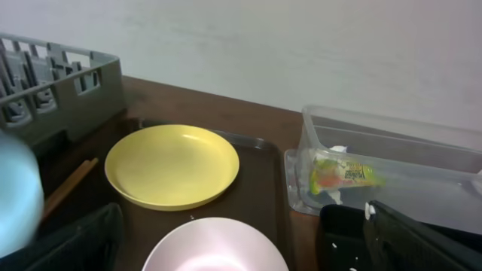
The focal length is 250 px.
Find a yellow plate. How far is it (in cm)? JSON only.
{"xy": [173, 162], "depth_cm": 37.2}
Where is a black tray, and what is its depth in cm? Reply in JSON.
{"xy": [251, 202], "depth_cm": 32.6}
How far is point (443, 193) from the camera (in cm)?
35.4
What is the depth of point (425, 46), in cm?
49.1
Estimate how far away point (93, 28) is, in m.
0.615
